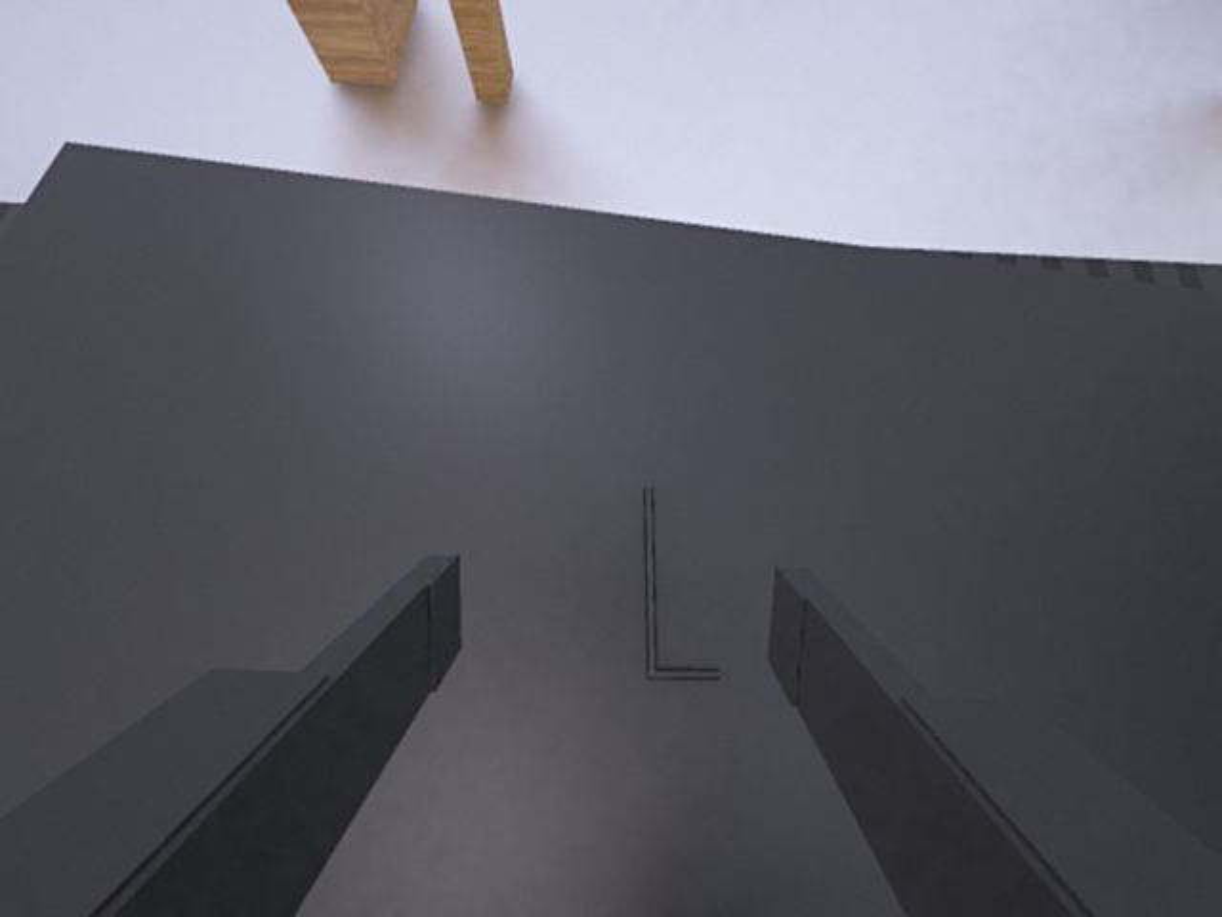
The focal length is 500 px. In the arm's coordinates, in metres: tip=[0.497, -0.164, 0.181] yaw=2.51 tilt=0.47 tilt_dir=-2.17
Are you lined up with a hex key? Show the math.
Hex key: pixel (652, 608)
Spot straight below the gripper: (618, 610)
Error right in the image: about 0.014 m
Error up in the image: about 0.001 m
Image right, in the arm's axes = (cos(yaw), sin(yaw)) = (cos(2.51), sin(2.51)) = (-0.807, 0.590)
Image up, in the arm's axes = (-sin(yaw), cos(yaw)) = (-0.590, -0.807)
Move = error right * image right + error up * image up = 0.014 * (-0.807, 0.590) + 0.001 * (-0.590, -0.807) = (-0.012, 0.007) m
Goal = tip + move = (0.497, -0.164) + (-0.012, 0.007) = (0.485, -0.157) m
Distance to move = sqrt((-0.012)^2 + 0.007^2) = 0.014 m
Lined up (within 0.02 m)? 0.014 < 0.02, so yes
